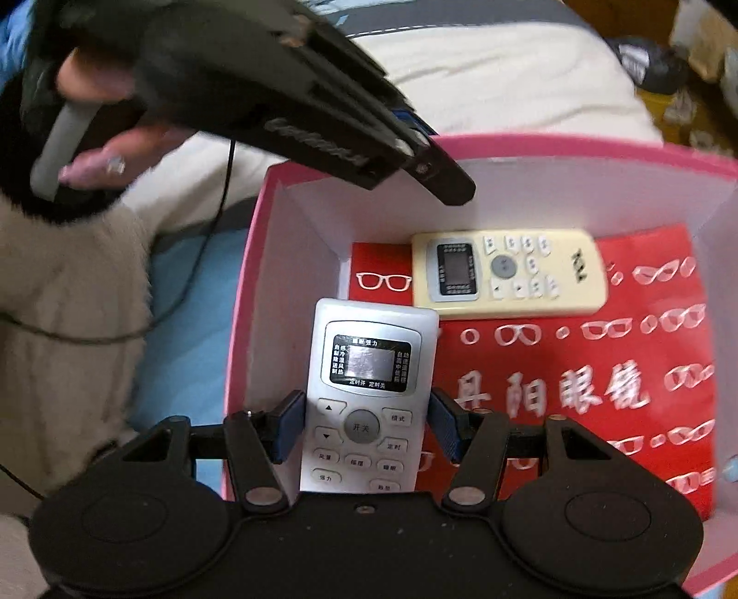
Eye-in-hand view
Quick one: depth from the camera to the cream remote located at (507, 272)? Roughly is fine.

189 mm

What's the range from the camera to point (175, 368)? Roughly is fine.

263 mm

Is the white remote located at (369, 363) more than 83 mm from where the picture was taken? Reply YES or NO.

YES

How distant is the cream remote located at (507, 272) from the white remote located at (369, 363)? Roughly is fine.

114 mm

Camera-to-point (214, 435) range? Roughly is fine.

86 mm

